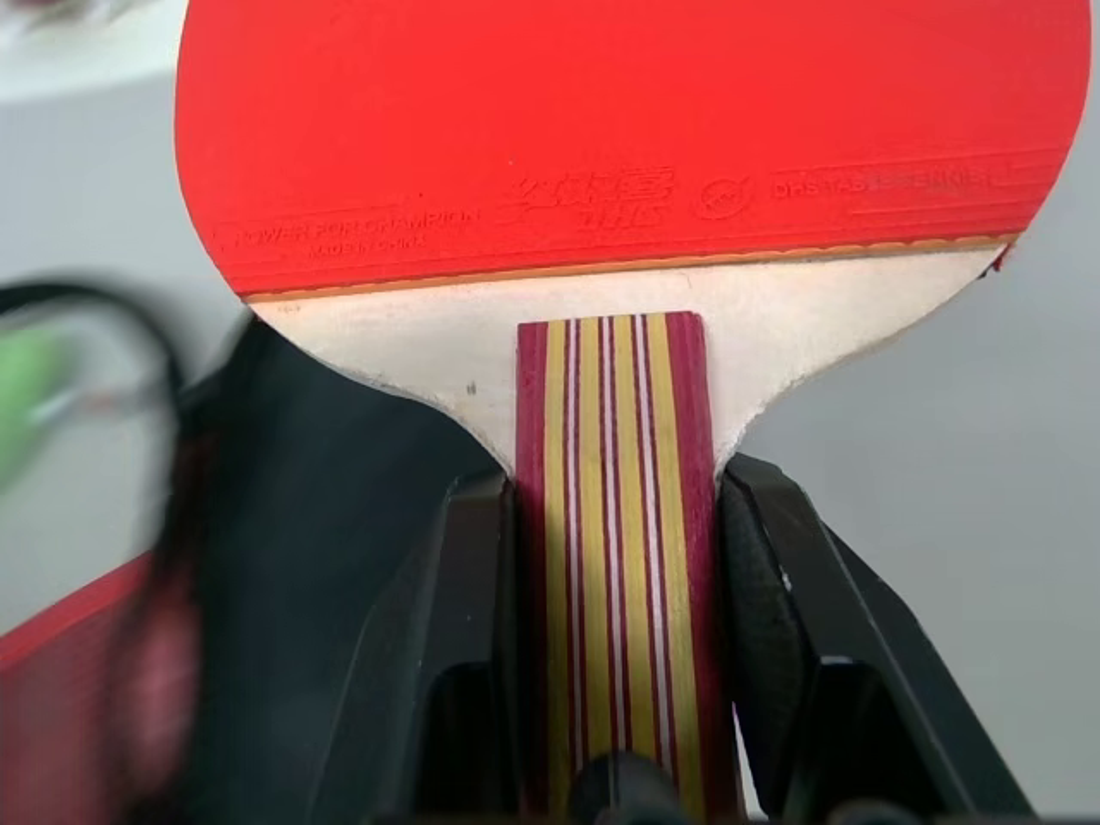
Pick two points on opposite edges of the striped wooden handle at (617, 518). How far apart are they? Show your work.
True span ≈ 5.4 cm
Edge pixels: (605, 316), (631, 750)
Apparent span = √((631 - 605)² + (750 - 316)²) = 435 px
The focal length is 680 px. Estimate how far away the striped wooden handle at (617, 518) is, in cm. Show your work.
Distance from the camera = focal length · true span / apparent span = 680 · 5.4 / 435 = 8.4 cm
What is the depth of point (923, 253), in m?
0.098
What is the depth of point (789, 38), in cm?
10.5
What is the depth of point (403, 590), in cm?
6.9
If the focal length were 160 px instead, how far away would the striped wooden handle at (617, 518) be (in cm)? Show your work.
Distance from the camera = focal length · true span / apparent span = 160 · 5.4 / 435 = 2.0 cm
